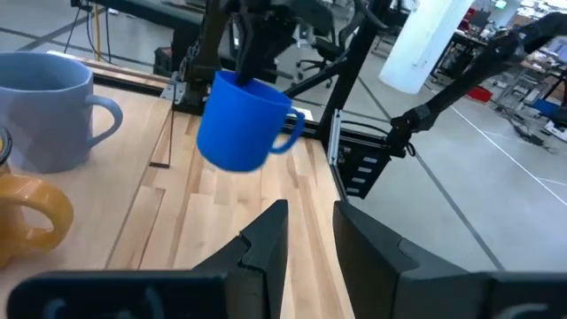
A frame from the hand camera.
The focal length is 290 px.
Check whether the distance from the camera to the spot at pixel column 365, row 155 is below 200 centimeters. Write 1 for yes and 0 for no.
1
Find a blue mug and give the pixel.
column 244, row 120
